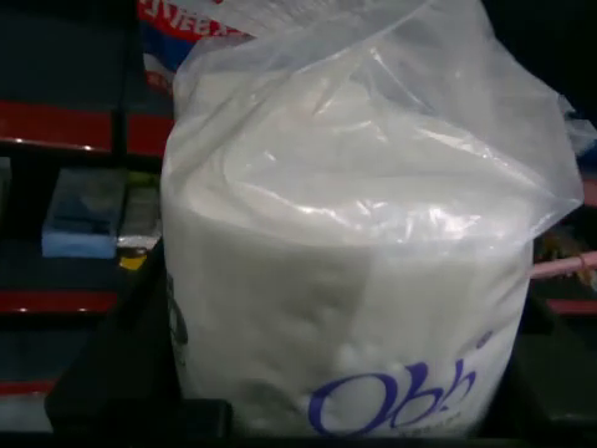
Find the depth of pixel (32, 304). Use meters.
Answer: 0.677 metres
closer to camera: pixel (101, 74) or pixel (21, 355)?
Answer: pixel (101, 74)
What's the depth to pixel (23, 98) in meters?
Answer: 0.360 metres
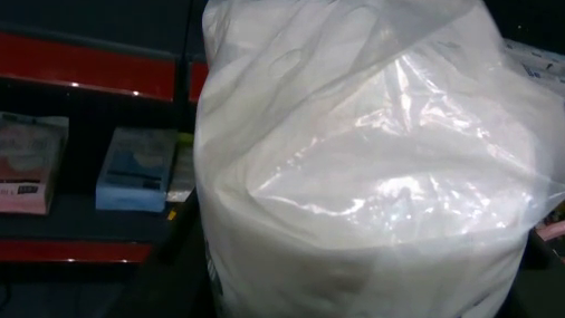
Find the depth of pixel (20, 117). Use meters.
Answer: 0.745 metres
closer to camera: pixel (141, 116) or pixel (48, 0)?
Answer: pixel (48, 0)
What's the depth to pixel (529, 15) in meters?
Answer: 0.695 metres
